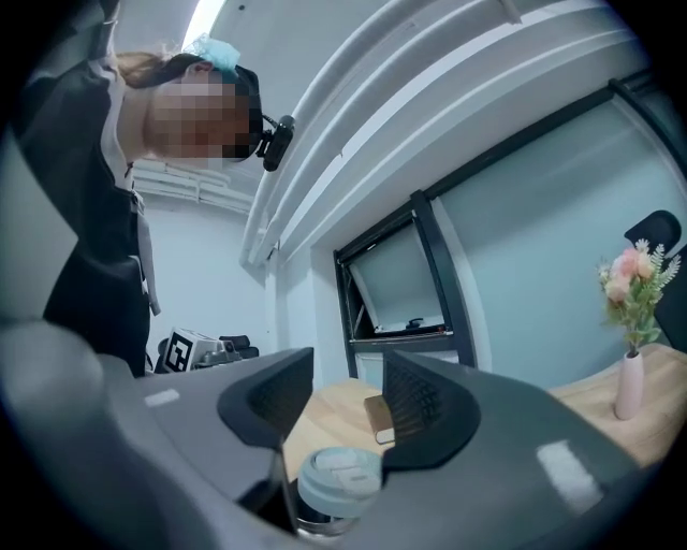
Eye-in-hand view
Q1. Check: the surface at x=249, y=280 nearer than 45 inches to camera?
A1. Nope

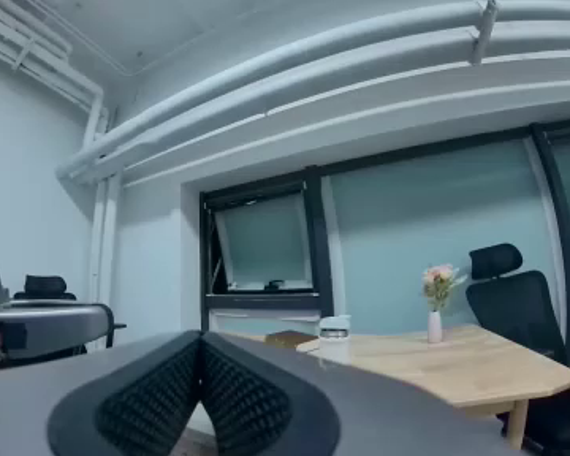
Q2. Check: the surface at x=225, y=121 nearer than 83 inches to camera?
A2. Yep

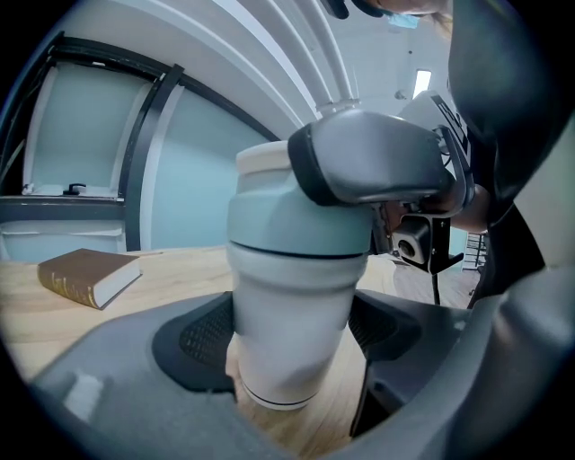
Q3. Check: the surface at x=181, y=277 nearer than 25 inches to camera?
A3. Yep

